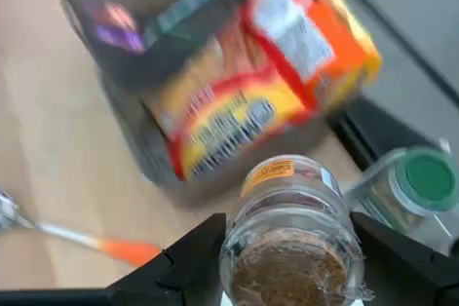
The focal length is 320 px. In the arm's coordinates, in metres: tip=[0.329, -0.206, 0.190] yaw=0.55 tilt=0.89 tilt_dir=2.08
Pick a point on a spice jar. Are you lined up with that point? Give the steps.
Spice jar: at (289, 249)
Where the gripper would land if lowered vertically: (285, 224)
Offset right in the image: about -0.003 m
Offset up in the image: about -0.016 m
Image right, in the arm's axes = (cos(yaw), sin(yaw)) = (cos(0.55), sin(0.55)) = (0.853, 0.523)
Image up, in the arm's axes = (-sin(yaw), cos(yaw)) = (-0.523, 0.853)
Move = offset right * image right + offset up * image up = -0.003 * (0.853, 0.523) + (-0.016) * (-0.523, 0.853) = (0.006, -0.015) m
New position = tip + move = (0.329, -0.206) + (0.006, -0.015) = (0.335, -0.221) m
Distance to move = sqrt(0.006^2 + (-0.015)^2) = 0.016 m
Lined up (within 0.02 m)? 0.016 < 0.02, so yes
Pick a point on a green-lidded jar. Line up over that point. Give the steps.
Green-lidded jar: at (426, 181)
Where the gripper would land if lowered vertically: (285, 224)
Offset right in the image: about 0.104 m
Offset up in the image: about 0.057 m
Image right, in the arm's axes = (cos(yaw), sin(yaw)) = (cos(0.55), sin(0.55)) = (0.853, 0.523)
Image up, in the arm's axes = (-sin(yaw), cos(yaw)) = (-0.523, 0.853)
Move = offset right * image right + offset up * image up = 0.104 * (0.853, 0.523) + 0.057 * (-0.523, 0.853) = (0.059, 0.103) m
New position = tip + move = (0.329, -0.206) + (0.059, 0.103) = (0.388, -0.103) m
Distance to move = sqrt(0.059^2 + 0.103^2) = 0.119 m
Lined up already (within 0.02 m)? 0.119 >= 0.02, so no
